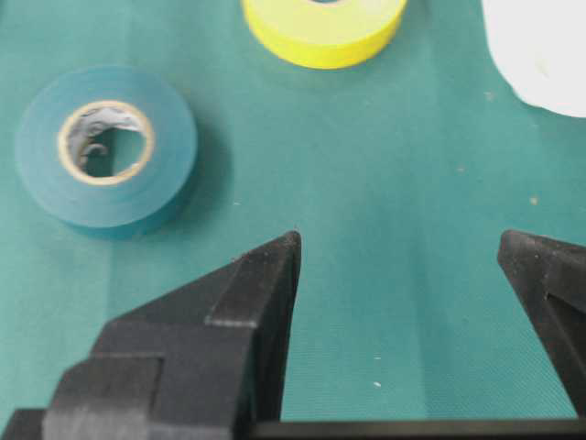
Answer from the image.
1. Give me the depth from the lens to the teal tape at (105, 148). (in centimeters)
25.5 centimeters.
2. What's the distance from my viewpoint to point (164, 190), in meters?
0.233 meters.
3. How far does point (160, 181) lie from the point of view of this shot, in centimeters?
23.4 centimeters.
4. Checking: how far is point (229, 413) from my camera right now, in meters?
0.070 meters.
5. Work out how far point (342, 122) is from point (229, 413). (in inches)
8.2 inches.
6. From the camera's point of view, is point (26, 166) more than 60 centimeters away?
No.
